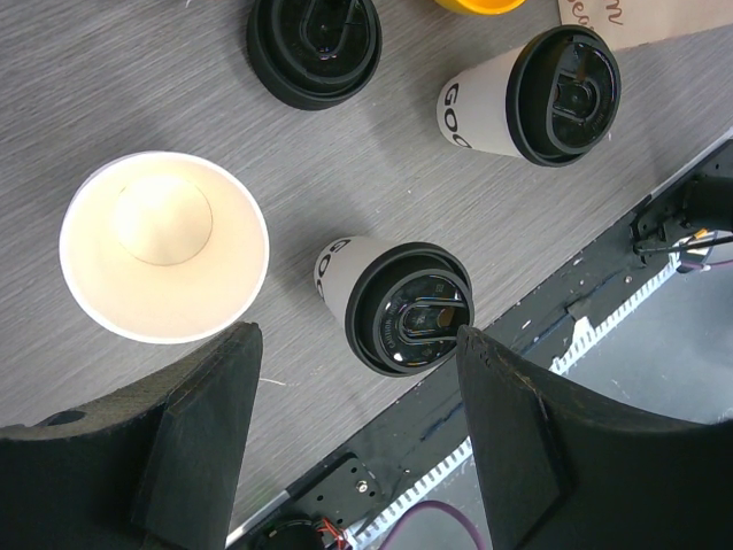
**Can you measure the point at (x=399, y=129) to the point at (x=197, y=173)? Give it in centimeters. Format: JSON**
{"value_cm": 19.1}

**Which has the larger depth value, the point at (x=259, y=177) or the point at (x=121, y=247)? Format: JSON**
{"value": "point at (x=259, y=177)"}

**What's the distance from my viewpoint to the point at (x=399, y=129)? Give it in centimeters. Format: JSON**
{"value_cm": 37.6}

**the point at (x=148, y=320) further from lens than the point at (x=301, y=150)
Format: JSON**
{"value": false}

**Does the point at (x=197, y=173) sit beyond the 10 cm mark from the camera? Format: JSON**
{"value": true}

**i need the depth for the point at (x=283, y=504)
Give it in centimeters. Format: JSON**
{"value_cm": 41.7}

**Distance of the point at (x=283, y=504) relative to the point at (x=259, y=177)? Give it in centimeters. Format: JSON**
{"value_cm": 29.8}

